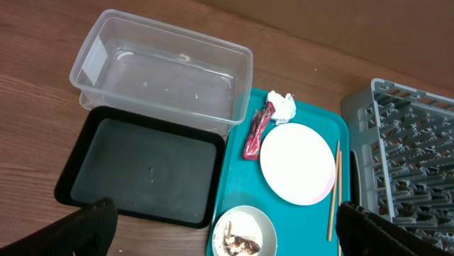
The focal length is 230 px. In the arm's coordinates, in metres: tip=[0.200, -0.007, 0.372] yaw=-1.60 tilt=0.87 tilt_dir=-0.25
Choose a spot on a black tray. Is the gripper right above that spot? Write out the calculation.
Black tray: at (145, 160)
Spot straight below the gripper: (175, 219)
Offset right in the image ~ -0.067 m
Offset up in the image ~ 0.110 m
Image right, in the arm's axes = (cos(yaw), sin(yaw)) = (cos(-1.60), sin(-1.60)) = (-0.029, -1.000)
Image up, in the arm's axes = (-sin(yaw), cos(yaw)) = (1.000, -0.029)
Move = offset right * image right + offset up * image up = -0.067 * (-0.029, -1.000) + 0.110 * (1.000, -0.029) = (0.112, 0.064) m
Goal = tip + move = (0.200, -0.007) + (0.112, 0.064) = (0.312, 0.057) m
Distance to move = sqrt(0.112**2 + 0.064**2) = 0.129 m
Lined up (within 0.02 m)? 0.129 >= 0.02, so no
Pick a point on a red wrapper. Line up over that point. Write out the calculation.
Red wrapper: at (262, 116)
Spot straight below the gripper: (175, 219)
Offset right in the image ~ 0.168 m
Offset up in the image ~ 0.213 m
Image right, in the arm's axes = (cos(yaw), sin(yaw)) = (cos(-1.60), sin(-1.60)) = (-0.029, -1.000)
Image up, in the arm's axes = (-sin(yaw), cos(yaw)) = (1.000, -0.029)
Move = offset right * image right + offset up * image up = 0.168 * (-0.029, -1.000) + 0.213 * (1.000, -0.029) = (0.208, -0.174) m
Goal = tip + move = (0.200, -0.007) + (0.208, -0.174) = (0.408, -0.181) m
Distance to move = sqrt(0.208**2 + (-0.174)**2) = 0.271 m
Lined up before moving (within 0.02 m)? 0.271 >= 0.02, so no
